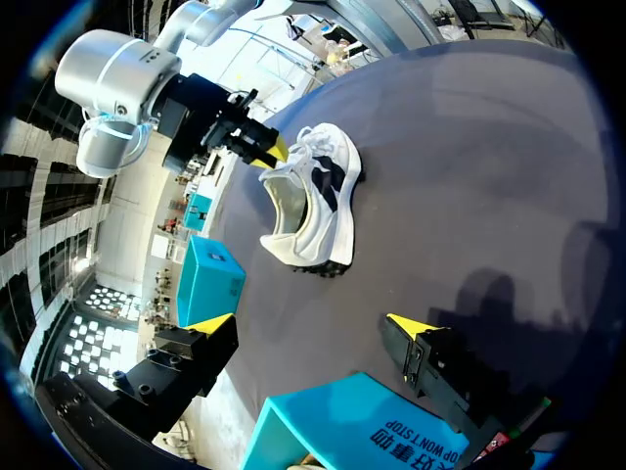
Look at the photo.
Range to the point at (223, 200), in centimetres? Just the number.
101.1
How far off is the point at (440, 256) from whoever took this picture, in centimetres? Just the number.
19.9
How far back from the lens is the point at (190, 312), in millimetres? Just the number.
460
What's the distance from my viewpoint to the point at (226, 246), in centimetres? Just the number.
74.6
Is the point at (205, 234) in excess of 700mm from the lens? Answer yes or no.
Yes
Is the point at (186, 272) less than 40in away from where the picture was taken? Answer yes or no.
Yes
